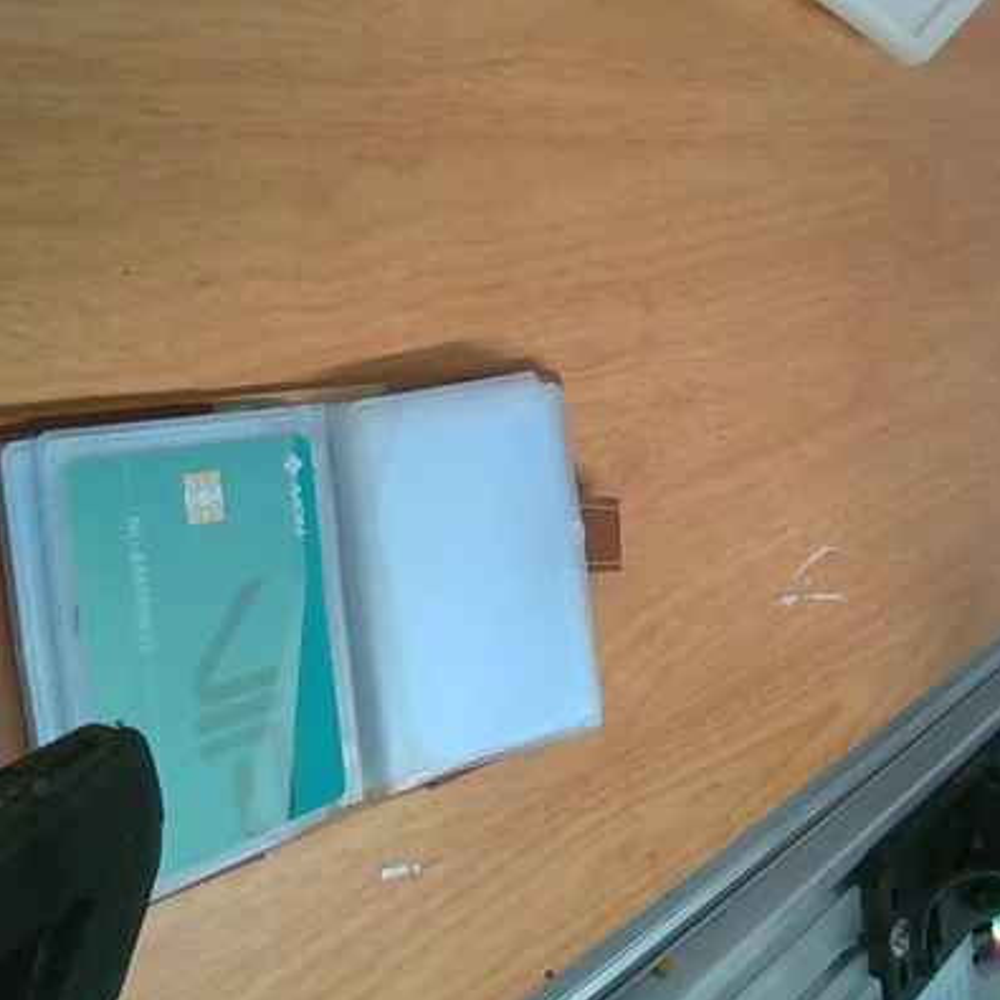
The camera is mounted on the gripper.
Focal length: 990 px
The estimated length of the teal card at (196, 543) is 0.09 m.
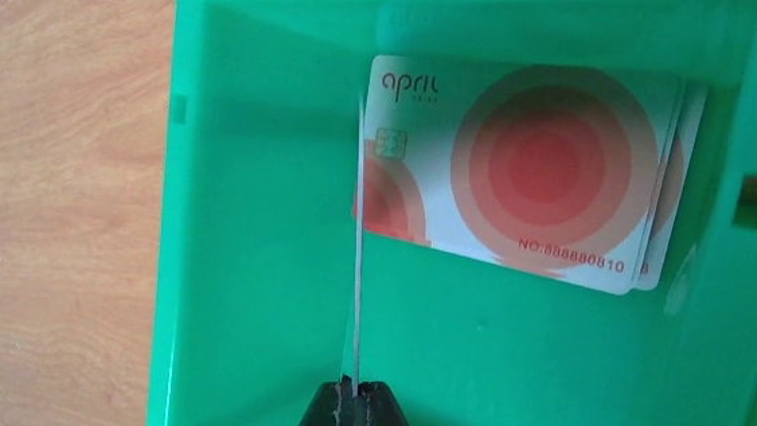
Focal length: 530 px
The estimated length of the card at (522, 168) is 0.08 m.
